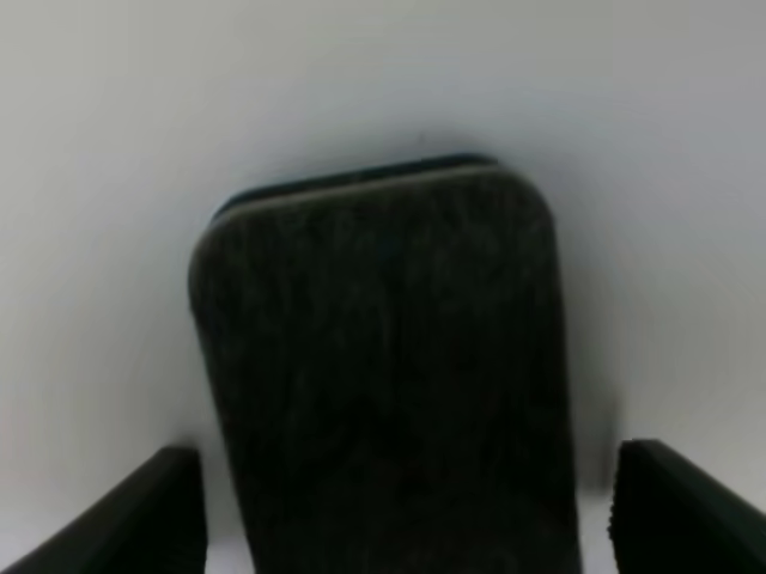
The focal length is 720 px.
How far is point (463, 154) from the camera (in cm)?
11.3
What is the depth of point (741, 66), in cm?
11.3
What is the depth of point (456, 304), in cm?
10.3
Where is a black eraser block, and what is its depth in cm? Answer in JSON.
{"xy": [383, 383], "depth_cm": 10.5}
